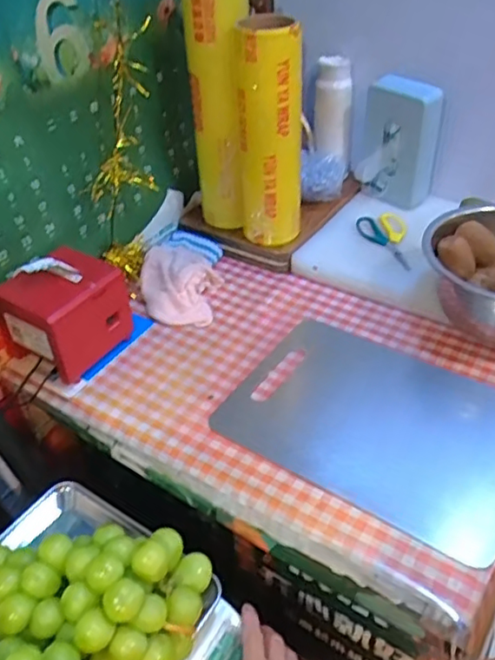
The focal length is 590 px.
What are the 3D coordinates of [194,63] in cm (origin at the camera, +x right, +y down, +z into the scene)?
(-7.2, -36.1, 79.8)

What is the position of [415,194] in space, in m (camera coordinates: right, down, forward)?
(0.286, -0.230, 0.994)

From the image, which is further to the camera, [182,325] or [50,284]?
[182,325]

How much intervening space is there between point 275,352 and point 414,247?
277 millimetres

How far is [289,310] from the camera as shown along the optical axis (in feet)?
2.77

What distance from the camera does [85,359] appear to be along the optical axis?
744 mm

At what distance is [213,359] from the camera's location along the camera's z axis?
780 mm

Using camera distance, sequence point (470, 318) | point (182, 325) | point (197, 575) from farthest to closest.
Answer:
1. point (182, 325)
2. point (470, 318)
3. point (197, 575)

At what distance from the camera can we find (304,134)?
0.96m

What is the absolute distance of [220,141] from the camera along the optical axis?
846 millimetres

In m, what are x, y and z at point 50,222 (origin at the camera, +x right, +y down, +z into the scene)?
(-0.255, -0.139, 0.771)

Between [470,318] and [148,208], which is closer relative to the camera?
[470,318]

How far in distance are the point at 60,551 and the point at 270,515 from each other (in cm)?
20.2

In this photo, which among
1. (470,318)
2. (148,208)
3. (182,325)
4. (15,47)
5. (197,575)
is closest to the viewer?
(197,575)

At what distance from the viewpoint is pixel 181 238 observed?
962 millimetres

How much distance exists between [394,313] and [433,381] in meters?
0.13

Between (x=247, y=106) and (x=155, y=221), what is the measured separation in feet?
0.86

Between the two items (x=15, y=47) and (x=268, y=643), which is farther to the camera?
(x=15, y=47)

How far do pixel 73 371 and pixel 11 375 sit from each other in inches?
4.04

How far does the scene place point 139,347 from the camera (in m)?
0.81

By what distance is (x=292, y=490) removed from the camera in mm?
616

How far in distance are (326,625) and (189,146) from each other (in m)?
0.72

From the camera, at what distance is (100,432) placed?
28.08 inches
